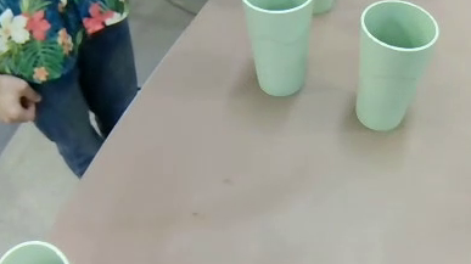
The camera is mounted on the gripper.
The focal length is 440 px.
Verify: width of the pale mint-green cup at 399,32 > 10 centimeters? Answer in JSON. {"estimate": false}
